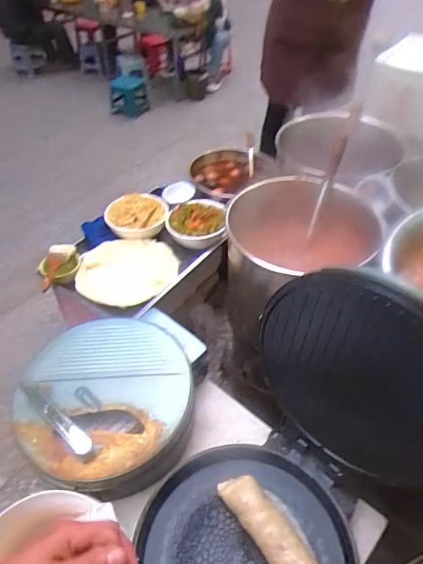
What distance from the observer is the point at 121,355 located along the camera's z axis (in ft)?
2.909

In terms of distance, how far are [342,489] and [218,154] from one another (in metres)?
1.243

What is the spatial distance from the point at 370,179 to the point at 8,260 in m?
2.107

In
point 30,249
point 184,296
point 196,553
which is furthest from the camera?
point 30,249

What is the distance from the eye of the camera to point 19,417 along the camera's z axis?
797mm

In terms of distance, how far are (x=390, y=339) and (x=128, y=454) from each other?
47.5cm

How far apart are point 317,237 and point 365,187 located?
0.168 metres

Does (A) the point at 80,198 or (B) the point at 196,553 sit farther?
(A) the point at 80,198

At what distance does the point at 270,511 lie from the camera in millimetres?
700

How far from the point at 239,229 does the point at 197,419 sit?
1.492 ft

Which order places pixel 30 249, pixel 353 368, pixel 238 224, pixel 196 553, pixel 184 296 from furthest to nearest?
1. pixel 30 249
2. pixel 184 296
3. pixel 238 224
4. pixel 196 553
5. pixel 353 368

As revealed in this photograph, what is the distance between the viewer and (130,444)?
759 mm

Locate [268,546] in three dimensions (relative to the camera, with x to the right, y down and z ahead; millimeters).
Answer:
(88, 407, 662)

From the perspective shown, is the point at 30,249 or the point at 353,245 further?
the point at 30,249

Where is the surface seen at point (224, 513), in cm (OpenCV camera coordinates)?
(2.3, 39.3, 73.0)

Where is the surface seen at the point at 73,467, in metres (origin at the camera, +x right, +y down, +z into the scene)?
(-0.234, 0.313, 0.726)

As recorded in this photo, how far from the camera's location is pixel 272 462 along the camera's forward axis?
30.61 inches

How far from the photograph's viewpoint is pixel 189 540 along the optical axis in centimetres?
71.1

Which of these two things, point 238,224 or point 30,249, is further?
point 30,249

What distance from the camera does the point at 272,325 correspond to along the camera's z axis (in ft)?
2.314

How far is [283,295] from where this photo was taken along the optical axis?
663 mm

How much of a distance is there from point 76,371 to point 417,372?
0.617 metres

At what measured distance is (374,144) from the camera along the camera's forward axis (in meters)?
1.260
